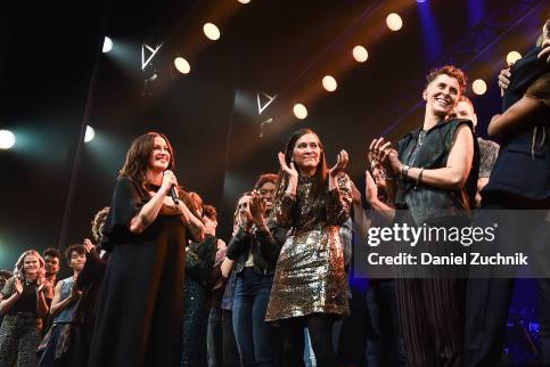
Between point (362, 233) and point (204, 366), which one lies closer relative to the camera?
point (362, 233)

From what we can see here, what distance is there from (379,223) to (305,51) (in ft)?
15.3

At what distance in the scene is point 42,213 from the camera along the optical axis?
4.85 m

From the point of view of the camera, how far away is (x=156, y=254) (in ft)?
12.3

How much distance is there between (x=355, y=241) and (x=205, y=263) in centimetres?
138

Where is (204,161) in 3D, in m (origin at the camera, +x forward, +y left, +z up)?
(7.75, 0.77, 0.24)

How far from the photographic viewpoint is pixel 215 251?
5.08 metres

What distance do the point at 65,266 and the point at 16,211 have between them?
5.16 feet

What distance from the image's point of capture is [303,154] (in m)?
4.01

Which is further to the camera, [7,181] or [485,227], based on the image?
[7,181]

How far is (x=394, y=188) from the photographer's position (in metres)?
3.28

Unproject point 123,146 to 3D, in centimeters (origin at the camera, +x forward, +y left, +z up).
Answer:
(705, 149, 37)

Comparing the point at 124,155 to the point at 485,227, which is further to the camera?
the point at 124,155

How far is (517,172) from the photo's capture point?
108 inches

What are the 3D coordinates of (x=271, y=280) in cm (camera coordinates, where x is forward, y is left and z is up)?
(446, 2, -61)

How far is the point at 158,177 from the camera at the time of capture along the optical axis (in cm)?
404

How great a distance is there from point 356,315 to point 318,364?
1.13 m

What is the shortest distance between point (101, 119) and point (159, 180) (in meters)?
3.03

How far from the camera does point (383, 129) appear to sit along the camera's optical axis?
7.75 m

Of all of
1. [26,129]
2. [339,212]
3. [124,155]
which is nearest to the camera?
[339,212]

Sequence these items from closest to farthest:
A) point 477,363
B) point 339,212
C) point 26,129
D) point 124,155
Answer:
point 477,363, point 339,212, point 26,129, point 124,155

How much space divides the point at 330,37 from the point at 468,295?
17.0 feet

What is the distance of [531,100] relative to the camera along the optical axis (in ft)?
9.25
